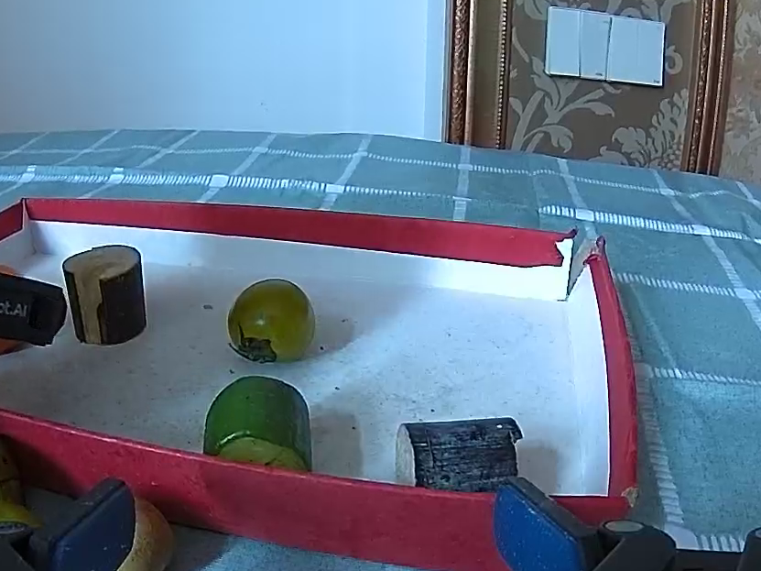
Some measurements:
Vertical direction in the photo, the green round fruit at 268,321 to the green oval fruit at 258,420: down.
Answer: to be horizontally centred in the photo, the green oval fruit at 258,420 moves right.
